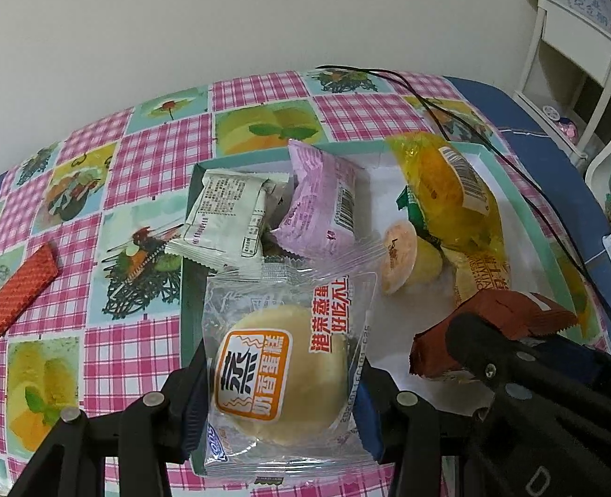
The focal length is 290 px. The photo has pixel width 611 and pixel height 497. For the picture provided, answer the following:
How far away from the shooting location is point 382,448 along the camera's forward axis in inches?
2.45

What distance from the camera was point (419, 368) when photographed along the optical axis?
130 millimetres

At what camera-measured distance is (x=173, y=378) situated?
80 mm

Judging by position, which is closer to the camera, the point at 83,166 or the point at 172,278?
the point at 172,278

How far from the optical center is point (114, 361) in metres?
0.164

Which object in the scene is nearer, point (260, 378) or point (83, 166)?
point (260, 378)

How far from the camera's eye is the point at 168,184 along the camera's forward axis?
250 millimetres

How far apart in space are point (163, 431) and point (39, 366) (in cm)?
21.4

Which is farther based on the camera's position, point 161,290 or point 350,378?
point 161,290

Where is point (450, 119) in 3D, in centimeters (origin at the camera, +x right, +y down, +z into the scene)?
(19.2, -16.9, 31.4)

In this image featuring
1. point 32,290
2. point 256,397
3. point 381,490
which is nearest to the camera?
point 256,397

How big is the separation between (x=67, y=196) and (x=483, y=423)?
398mm

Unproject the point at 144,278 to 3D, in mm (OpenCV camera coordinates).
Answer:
(-127, 22, 201)

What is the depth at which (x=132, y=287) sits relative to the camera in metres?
0.196

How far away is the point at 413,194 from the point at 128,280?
23.2cm

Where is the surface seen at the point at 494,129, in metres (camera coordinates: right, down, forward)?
(0.272, -0.171, 0.319)

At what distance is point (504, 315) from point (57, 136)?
587 millimetres

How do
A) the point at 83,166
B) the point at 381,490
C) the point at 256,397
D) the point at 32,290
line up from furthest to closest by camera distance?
the point at 83,166
the point at 32,290
the point at 381,490
the point at 256,397

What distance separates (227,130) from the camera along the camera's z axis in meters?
0.288

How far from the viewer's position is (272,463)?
0.081 meters

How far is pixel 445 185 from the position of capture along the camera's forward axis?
15.8cm

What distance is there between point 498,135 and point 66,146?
0.625 metres

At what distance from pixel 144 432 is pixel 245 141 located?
274mm
